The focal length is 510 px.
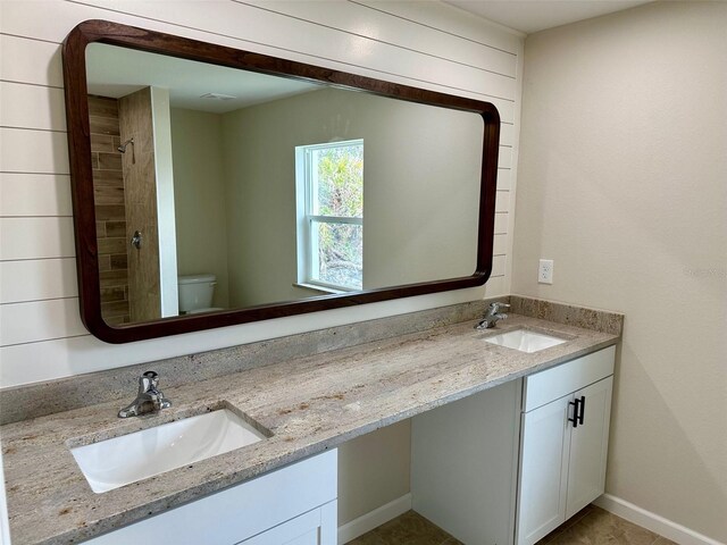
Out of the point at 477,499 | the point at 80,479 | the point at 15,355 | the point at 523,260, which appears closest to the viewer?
the point at 80,479

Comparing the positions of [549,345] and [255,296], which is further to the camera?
[549,345]

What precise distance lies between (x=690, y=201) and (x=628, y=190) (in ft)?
0.79

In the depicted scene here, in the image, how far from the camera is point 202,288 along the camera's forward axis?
161 centimetres

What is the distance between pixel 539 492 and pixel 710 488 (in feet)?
2.37

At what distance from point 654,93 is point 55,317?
2311 mm

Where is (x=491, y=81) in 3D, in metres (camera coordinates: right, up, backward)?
(0.60, 0.90, -2.39)

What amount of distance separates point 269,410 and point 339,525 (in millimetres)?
1005

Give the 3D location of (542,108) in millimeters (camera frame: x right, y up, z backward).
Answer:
(865, 793, -2463)

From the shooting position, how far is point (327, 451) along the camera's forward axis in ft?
4.21

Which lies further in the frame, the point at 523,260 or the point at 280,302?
the point at 523,260

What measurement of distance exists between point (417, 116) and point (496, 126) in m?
0.48

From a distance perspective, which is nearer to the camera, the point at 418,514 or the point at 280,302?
the point at 280,302

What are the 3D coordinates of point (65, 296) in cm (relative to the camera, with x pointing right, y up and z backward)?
(-81, -7, -138)

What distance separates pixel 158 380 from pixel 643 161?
2054mm

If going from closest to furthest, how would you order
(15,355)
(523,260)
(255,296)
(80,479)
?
(80,479) → (15,355) → (255,296) → (523,260)

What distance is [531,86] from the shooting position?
2.51 meters

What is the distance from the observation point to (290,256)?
186 centimetres

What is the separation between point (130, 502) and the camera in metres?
1.00

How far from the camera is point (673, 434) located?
2.16m

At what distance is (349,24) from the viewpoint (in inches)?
72.8

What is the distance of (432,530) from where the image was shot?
2.27 metres

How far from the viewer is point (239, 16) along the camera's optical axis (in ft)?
5.19
